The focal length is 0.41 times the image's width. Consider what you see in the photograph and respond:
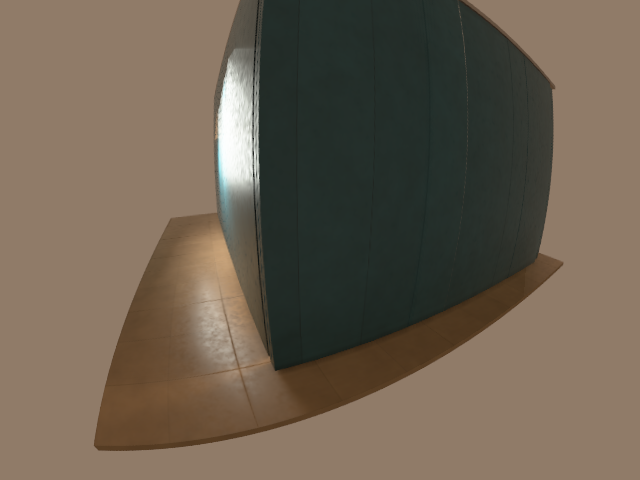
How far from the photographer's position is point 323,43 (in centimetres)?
99.2

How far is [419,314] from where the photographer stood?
1830 mm

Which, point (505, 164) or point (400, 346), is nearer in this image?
point (400, 346)

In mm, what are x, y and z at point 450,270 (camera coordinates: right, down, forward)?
(1008, 236, 1851)

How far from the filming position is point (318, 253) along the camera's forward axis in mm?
1300

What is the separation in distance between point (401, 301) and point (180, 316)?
170.1cm

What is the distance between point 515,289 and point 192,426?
3009 millimetres

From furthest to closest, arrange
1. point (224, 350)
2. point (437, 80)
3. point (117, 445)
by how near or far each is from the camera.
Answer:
1. point (224, 350)
2. point (437, 80)
3. point (117, 445)

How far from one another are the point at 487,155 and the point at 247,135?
176.7cm

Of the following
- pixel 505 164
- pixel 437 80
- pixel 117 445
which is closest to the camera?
pixel 117 445

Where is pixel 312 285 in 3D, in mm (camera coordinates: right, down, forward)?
(-39, 234, 1338)

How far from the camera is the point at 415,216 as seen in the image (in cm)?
151.9

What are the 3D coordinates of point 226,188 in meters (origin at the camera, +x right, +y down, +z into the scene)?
(-0.991, -0.546, 2.631)

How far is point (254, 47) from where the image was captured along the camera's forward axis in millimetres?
994

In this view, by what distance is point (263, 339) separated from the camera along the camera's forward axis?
1584 mm

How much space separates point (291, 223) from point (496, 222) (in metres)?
1.921

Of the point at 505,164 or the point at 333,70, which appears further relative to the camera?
the point at 505,164

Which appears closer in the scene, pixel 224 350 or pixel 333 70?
pixel 333 70

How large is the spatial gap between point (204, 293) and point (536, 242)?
13.409 feet

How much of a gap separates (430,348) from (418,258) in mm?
621

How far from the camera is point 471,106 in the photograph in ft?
4.936

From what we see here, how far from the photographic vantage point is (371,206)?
1357mm

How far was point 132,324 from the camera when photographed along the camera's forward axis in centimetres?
166.4
